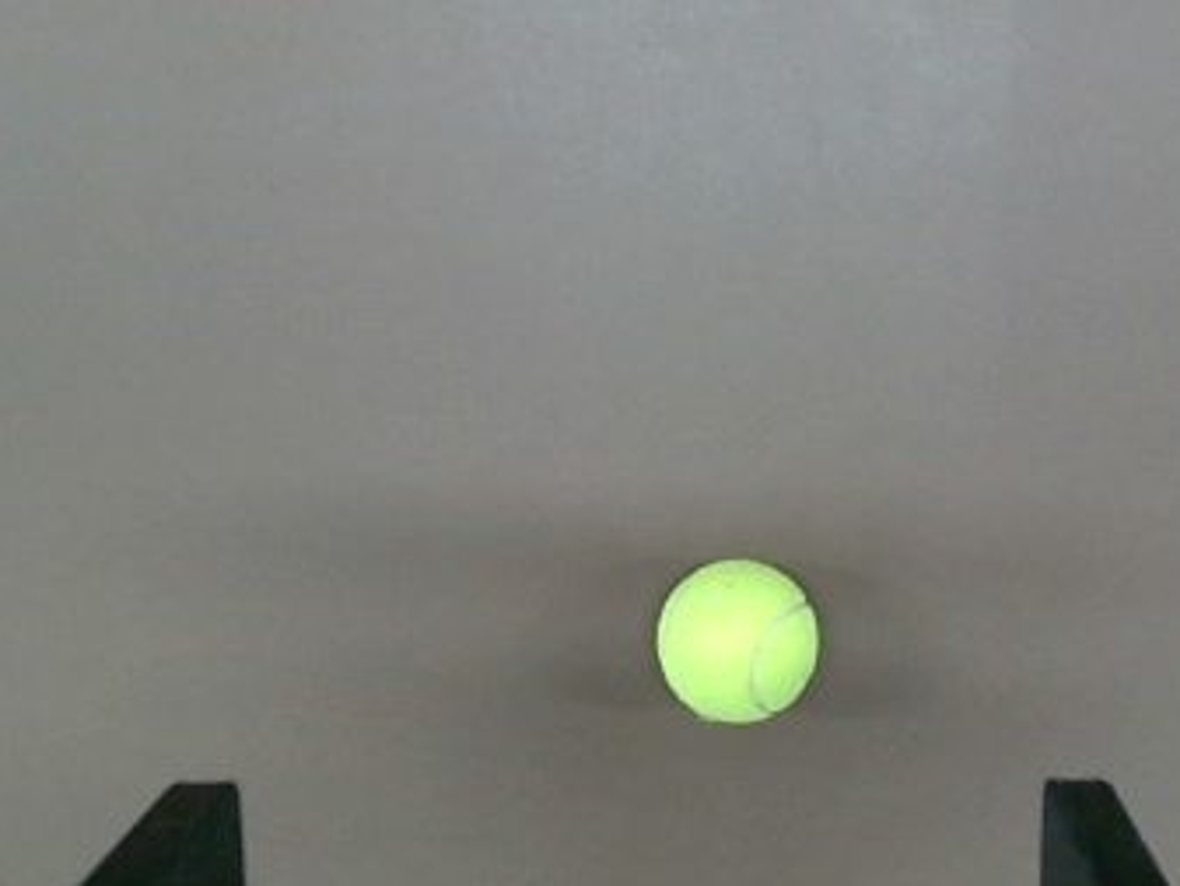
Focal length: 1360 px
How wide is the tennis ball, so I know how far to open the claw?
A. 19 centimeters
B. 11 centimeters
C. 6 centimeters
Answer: C. 6 centimeters
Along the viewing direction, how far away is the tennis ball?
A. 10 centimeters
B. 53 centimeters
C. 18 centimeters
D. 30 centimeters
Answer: B. 53 centimeters
